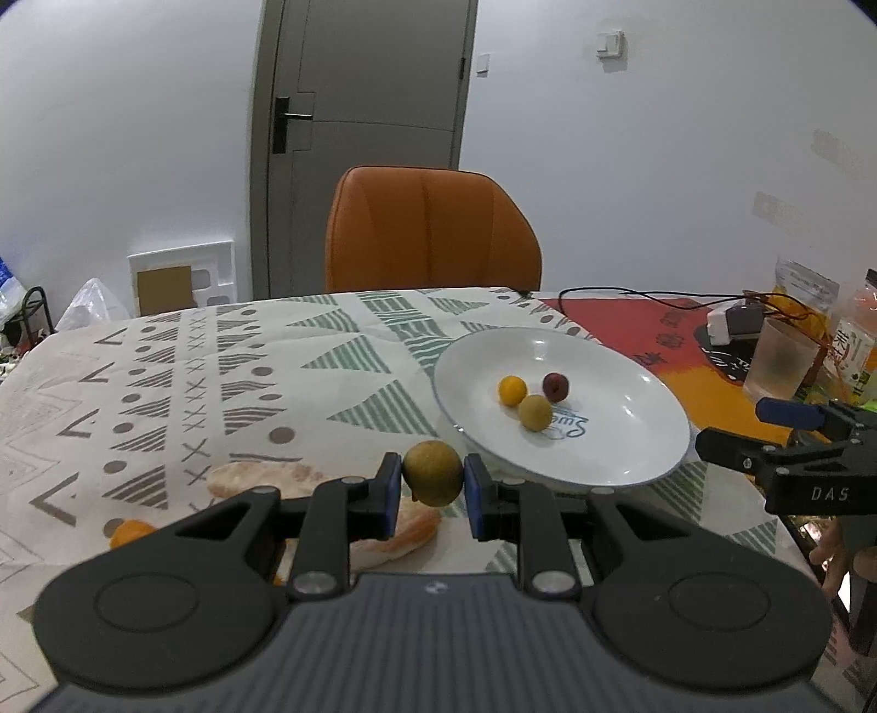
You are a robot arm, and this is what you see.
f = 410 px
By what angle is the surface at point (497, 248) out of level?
75°

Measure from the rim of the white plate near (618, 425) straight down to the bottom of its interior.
3.3 centimeters

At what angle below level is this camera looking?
29°

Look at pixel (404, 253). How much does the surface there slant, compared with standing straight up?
16°

